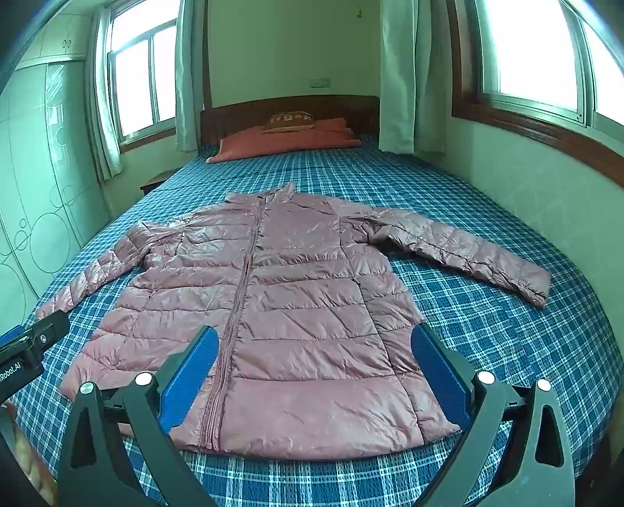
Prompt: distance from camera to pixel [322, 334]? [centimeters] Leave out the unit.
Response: 28

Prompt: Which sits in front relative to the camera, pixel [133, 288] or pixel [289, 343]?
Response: pixel [289, 343]

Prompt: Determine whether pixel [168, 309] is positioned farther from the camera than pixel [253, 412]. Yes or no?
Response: Yes

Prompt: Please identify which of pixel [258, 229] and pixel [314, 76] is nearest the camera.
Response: pixel [258, 229]

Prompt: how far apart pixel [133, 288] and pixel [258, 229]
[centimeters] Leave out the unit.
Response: 28

